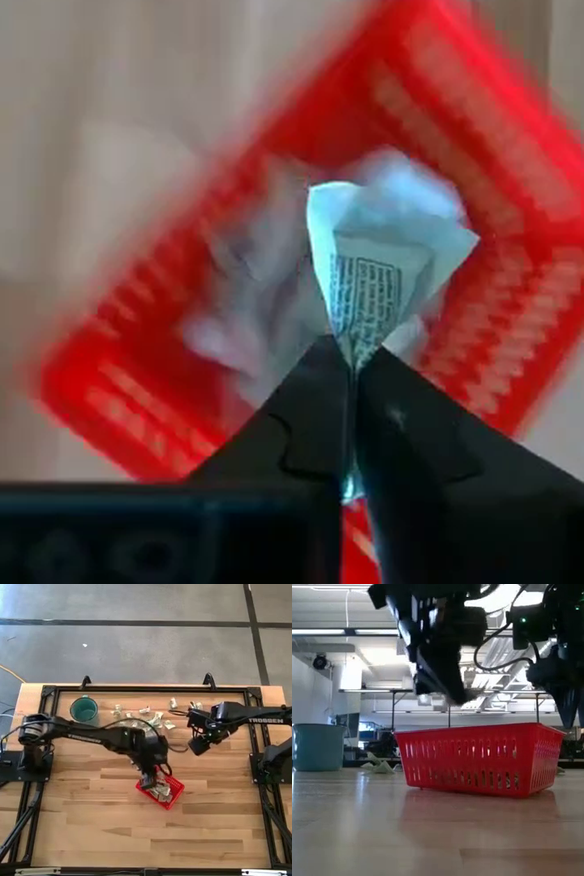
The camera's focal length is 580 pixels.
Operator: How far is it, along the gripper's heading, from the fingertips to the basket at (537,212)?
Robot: 3.9 inches
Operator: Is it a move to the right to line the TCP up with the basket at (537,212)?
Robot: Yes
